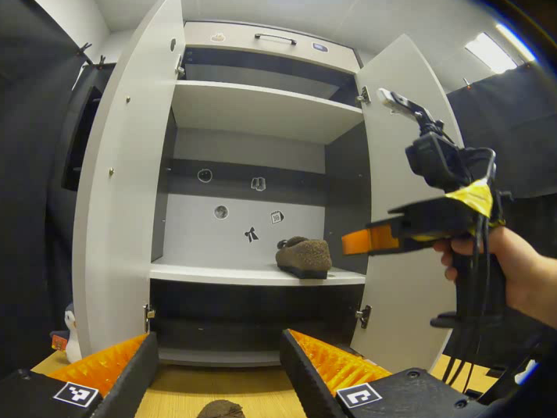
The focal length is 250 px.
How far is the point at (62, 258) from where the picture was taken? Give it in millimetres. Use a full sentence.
In camera coordinates, the point at (62, 258) has a depth of 641 millimetres.
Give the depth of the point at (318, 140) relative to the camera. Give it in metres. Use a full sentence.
From the viewpoint of this photo, the point at (318, 140) is 0.782 metres away.
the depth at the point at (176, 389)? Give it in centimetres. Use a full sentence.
Relative to the camera, the point at (176, 389) sits at a depth of 38.3 centimetres.
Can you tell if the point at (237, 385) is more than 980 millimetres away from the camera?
no
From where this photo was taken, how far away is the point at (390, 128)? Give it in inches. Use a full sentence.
The point at (390, 128) lies at roughly 18.6 inches from the camera.
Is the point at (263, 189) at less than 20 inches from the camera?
no
